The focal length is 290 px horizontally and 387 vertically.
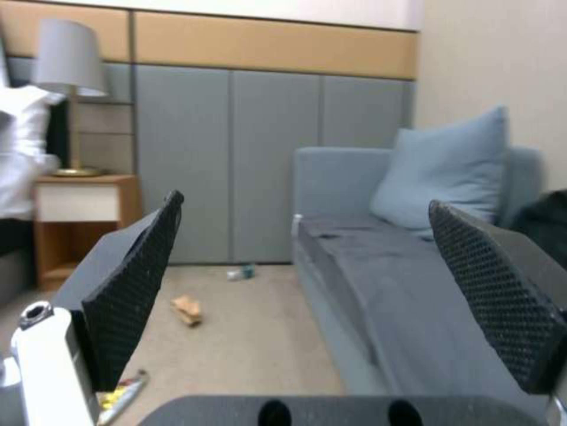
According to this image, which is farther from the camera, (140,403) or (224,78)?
(224,78)

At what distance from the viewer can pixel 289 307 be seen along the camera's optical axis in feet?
4.306

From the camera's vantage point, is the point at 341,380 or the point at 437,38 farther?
the point at 437,38

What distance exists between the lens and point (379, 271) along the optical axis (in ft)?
2.437

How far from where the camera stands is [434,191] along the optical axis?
109.3 centimetres

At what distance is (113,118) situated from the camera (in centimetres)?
156.7

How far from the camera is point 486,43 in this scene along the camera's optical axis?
1181 millimetres

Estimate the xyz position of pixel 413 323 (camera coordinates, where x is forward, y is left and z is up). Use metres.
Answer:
(0.533, -0.237, -0.150)

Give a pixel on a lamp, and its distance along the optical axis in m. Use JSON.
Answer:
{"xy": [65, 58], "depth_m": 1.311}

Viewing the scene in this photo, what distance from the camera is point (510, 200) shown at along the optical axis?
1020mm

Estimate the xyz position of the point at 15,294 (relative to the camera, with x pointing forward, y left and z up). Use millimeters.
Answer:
(1308, 1223, -270)

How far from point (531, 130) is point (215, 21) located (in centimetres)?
150.0

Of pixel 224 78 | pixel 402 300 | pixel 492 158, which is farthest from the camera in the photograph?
pixel 224 78

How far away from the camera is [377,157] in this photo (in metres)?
1.601

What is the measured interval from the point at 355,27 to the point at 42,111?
1696 mm

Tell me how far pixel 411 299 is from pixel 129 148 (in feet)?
5.110

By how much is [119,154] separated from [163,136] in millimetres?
247

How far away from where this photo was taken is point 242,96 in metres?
1.675
